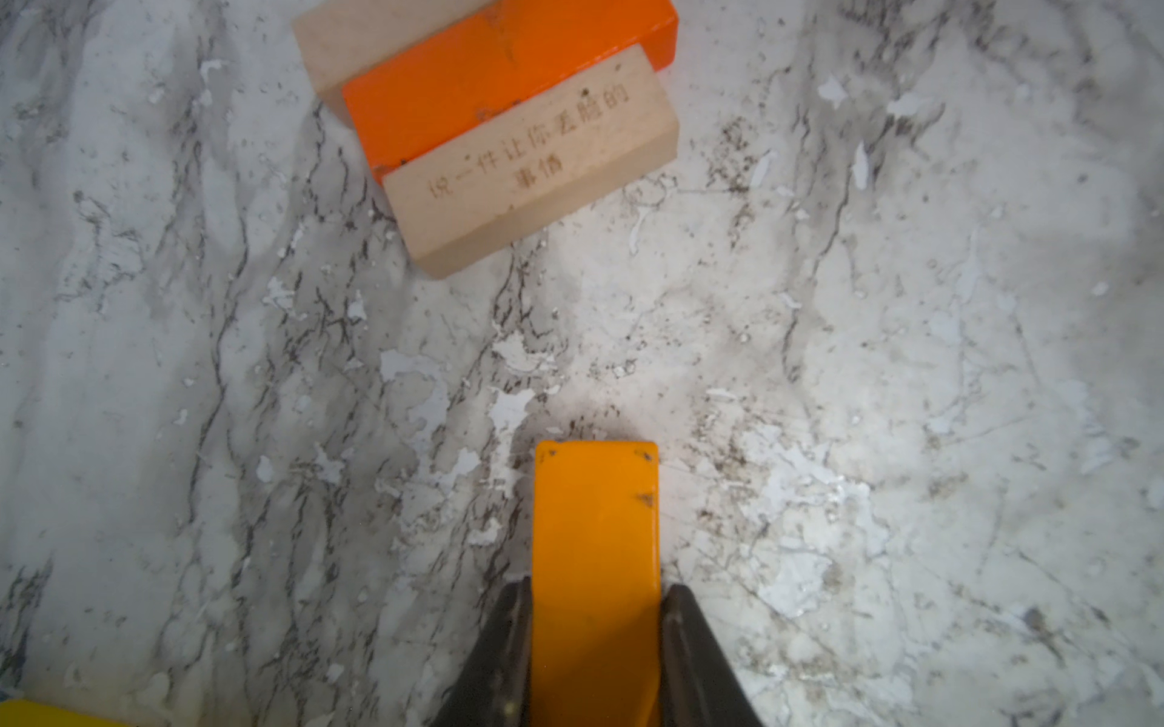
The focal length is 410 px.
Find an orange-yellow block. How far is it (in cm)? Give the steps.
Location: (588, 647)
Opposite edges: (532, 584), (659, 584)
Span in pixels = 659 − 532 = 127 px
Physical span ≈ 2.6 cm
Depth = focal length × physical span / span in pixels = 410 × 2.6 / 127 = 8.4 cm
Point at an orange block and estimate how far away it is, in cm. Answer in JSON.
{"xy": [515, 49], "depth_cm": 11.2}
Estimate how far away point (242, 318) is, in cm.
12.6
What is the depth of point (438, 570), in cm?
11.1
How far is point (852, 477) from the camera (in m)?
0.104
